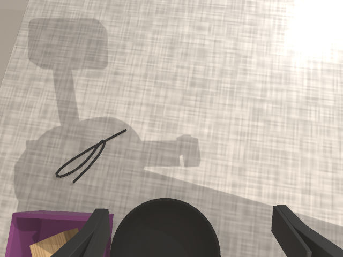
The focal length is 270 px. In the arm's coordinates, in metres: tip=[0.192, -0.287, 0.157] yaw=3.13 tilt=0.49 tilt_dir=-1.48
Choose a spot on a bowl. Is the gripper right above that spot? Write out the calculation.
Bowl: at (165, 232)
Spot straight below the gripper: (189, 208)
Offset right in the image ≈ -0.030 m
Offset up in the image ≈ -0.028 m
Image right, in the arm's axes = (cos(yaw), sin(yaw)) = (cos(3.13), sin(3.13)) = (-1.000, 0.012)
Image up, in the arm's axes = (-sin(yaw), cos(yaw)) = (-0.012, -1.000)
Move = offset right × image right + offset up × image up = -0.030 × (-1.000, 0.012) + (-0.028) × (-0.012, -1.000) = (0.030, 0.028) m
Target = tip + move = (0.192, -0.287) + (0.030, 0.028) = (0.222, -0.259) m
Length of the move = √(0.030² + 0.028²) = 0.041 m
Lined up (within 0.02 m)? 0.041 ≥ 0.02, so no
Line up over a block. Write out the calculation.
Block: at (52, 243)
Spot straight below the gripper: (189, 208)
Offset right in the image ≈ -0.153 m
Offset up in the image ≈ -0.035 m
Image right, in the arm's axes = (cos(yaw), sin(yaw)) = (cos(3.13), sin(3.13)) = (-1.000, 0.012)
Image up, in the arm's axes = (-sin(yaw), cos(yaw)) = (-0.012, -1.000)
Move = offset right × image right + offset up × image up = -0.153 × (-1.000, 0.012) + (-0.035) × (-0.012, -1.000) = (0.153, 0.033) m
Target = tip + move = (0.192, -0.287) + (0.153, 0.033) = (0.345, -0.254) m
Length of the move = √(0.153² + 0.033²) = 0.157 m
Lined up already (within 0.02 m)? 0.157 ≥ 0.02, so no
